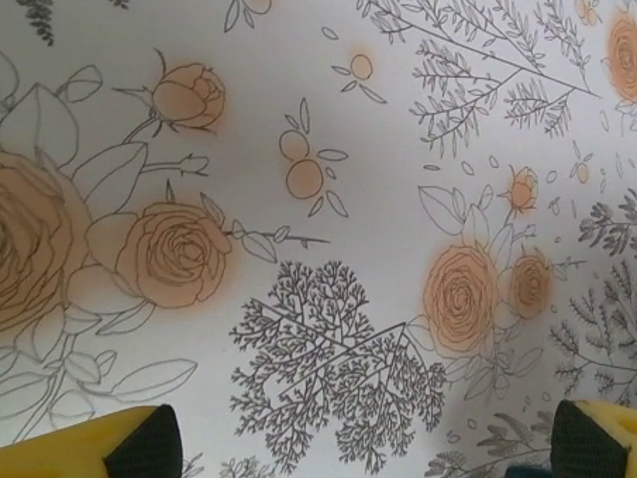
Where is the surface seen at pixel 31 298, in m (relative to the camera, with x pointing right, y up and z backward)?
(-0.061, -0.013, -0.121)

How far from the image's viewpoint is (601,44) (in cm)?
25.5

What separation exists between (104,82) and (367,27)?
0.275 ft

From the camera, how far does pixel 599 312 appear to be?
25.2cm

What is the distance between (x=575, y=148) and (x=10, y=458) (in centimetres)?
23.9

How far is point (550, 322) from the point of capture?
22.8 cm

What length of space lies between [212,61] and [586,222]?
18.7cm

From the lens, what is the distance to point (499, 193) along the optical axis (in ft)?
0.687

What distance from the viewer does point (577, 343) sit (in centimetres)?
24.0

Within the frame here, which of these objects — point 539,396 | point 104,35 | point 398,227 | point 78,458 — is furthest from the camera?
point 539,396

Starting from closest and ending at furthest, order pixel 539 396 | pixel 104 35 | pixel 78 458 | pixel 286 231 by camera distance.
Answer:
pixel 78 458 → pixel 104 35 → pixel 286 231 → pixel 539 396

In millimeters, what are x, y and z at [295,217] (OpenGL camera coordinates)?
(-6, 6, -158)

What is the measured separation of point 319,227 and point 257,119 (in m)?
0.036

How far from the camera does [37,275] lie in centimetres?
12.1

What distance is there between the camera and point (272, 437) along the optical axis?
15.3 centimetres

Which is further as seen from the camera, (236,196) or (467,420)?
(467,420)

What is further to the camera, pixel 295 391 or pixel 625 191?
pixel 625 191

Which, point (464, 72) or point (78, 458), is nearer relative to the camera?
point (78, 458)

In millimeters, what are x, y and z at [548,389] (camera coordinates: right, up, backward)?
(98, -64, -227)

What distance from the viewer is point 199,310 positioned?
0.142m

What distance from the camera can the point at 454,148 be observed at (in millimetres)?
195

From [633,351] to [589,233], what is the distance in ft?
0.241
